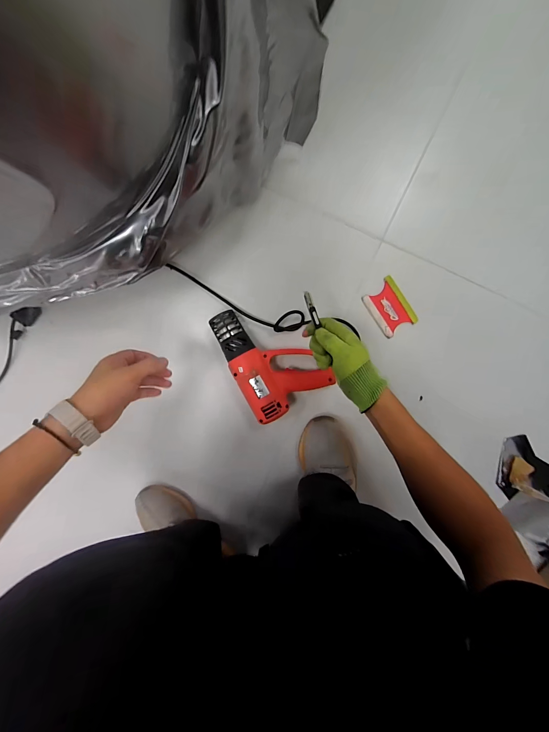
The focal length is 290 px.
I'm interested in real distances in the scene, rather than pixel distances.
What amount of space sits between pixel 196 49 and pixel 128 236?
19.4 centimetres

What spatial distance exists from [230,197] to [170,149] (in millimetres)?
142

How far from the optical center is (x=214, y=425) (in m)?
0.635

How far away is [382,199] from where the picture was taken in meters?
0.552

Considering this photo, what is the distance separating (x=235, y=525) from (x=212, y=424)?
0.229 m

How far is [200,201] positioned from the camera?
1.262 ft

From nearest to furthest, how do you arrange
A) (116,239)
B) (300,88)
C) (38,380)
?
(116,239), (300,88), (38,380)

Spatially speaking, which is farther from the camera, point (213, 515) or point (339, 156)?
point (213, 515)

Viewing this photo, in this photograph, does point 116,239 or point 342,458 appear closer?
point 116,239

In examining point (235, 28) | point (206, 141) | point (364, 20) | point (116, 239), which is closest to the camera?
point (235, 28)

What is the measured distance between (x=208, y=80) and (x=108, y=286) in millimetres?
274

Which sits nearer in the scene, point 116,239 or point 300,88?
point 116,239

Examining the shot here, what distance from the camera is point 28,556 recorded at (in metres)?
0.516

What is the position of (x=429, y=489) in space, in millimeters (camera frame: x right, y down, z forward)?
(212, 169, 402)

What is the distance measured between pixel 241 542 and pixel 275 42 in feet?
2.682

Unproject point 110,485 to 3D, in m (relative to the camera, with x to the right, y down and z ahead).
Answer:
(-0.336, 0.244, 0.601)

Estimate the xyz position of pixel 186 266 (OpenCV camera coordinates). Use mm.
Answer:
(-170, -191, 564)

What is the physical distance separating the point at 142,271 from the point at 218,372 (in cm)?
26.0

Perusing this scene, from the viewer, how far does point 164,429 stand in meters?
0.631

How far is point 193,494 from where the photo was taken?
0.640 m

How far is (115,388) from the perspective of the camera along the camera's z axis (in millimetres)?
371

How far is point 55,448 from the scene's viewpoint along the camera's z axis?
324 mm

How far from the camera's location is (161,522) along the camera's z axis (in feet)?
1.960
